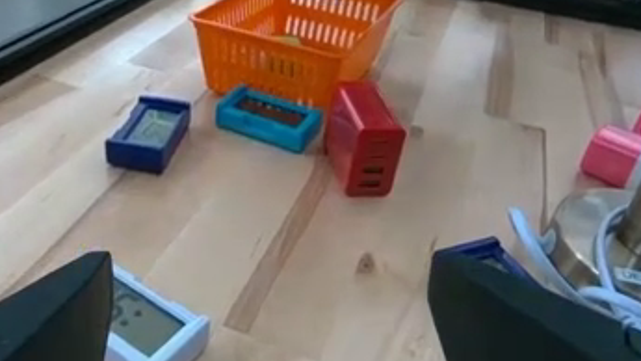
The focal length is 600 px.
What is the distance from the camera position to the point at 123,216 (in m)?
0.30

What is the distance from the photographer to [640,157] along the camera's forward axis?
0.39 m

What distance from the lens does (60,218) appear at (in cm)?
29.4

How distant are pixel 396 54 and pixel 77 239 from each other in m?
0.34

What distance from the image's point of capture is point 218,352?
0.804 ft

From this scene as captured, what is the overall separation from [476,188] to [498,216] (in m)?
0.03

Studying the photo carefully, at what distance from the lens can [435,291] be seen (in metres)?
0.11

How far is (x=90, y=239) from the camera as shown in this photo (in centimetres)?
28.6

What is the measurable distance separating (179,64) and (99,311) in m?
0.40

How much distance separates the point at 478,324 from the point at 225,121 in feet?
1.02

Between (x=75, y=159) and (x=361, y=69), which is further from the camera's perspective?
(x=361, y=69)

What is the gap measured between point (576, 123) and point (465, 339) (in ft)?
1.35

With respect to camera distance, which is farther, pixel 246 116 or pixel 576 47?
pixel 576 47

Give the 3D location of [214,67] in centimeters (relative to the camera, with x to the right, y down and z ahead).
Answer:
(-7.5, -7.9, 41.6)

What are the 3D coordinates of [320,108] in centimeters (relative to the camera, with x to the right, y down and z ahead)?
(-0.1, -4.8, 40.6)

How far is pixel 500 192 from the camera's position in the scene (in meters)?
0.38

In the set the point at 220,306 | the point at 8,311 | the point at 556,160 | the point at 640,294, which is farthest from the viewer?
the point at 556,160

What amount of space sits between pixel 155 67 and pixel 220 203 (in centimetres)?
17.7

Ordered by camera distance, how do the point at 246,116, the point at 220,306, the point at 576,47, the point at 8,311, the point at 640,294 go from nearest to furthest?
the point at 8,311, the point at 220,306, the point at 640,294, the point at 246,116, the point at 576,47

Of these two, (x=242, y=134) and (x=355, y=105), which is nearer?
(x=355, y=105)

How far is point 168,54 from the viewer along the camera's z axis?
475 millimetres

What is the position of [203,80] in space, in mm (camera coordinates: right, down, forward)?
(-88, -75, 443)

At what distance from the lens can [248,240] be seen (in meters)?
0.30
